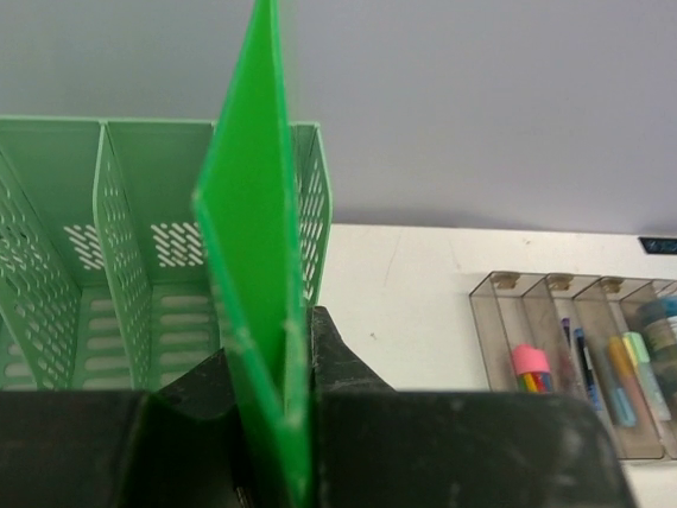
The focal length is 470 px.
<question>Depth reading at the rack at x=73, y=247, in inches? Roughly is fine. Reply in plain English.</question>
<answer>Looks like 18 inches.</answer>
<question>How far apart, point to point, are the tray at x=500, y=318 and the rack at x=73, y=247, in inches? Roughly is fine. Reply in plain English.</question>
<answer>21 inches</answer>
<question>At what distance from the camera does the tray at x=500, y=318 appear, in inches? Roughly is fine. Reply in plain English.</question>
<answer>Close to 25 inches.</answer>
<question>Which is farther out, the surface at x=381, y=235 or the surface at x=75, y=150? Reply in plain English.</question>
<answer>The surface at x=381, y=235, I'd say.</answer>
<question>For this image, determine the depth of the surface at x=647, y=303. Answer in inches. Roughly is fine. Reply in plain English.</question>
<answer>The depth is 26 inches.</answer>
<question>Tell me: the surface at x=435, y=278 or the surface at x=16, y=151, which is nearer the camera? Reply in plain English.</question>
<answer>The closer one is the surface at x=16, y=151.</answer>
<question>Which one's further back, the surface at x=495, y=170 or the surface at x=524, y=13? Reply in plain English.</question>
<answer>The surface at x=495, y=170, I'd say.</answer>
